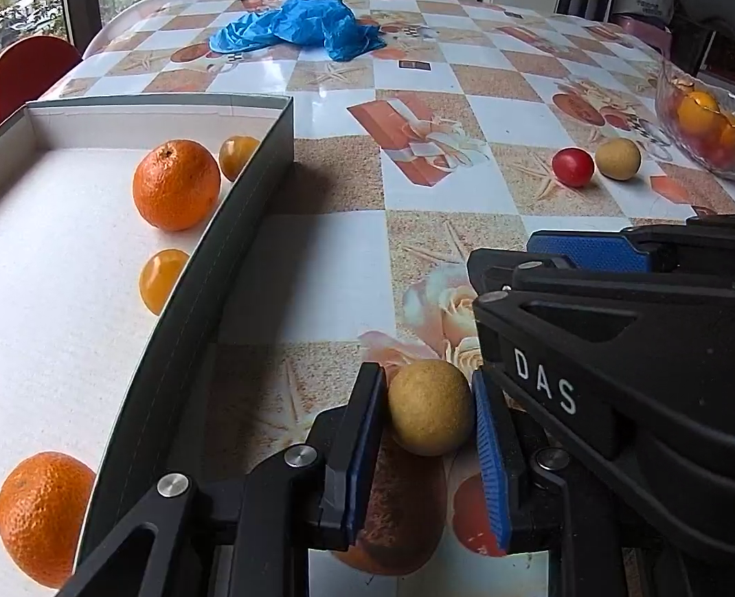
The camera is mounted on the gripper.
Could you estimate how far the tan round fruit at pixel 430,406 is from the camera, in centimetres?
around 10.6 centimetres
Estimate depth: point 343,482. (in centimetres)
around 7.7 centimetres
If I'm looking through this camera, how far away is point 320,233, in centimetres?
around 17.5 centimetres
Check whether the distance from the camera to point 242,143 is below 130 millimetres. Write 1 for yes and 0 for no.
0
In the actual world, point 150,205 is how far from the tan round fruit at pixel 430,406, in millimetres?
around 129 millimetres
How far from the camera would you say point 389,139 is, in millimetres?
around 223 millimetres
